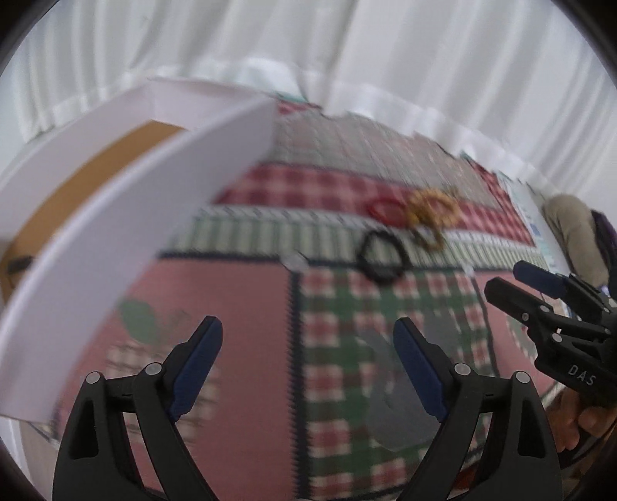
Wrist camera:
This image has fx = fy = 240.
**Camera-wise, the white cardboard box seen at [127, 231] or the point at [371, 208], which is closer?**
white cardboard box seen at [127, 231]

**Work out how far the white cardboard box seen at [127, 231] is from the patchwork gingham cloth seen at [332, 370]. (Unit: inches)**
8.2

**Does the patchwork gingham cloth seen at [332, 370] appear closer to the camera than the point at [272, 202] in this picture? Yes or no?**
yes

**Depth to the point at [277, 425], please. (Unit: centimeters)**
14.7

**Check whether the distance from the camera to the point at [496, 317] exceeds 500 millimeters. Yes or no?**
no

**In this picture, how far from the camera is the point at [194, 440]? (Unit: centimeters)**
12.5

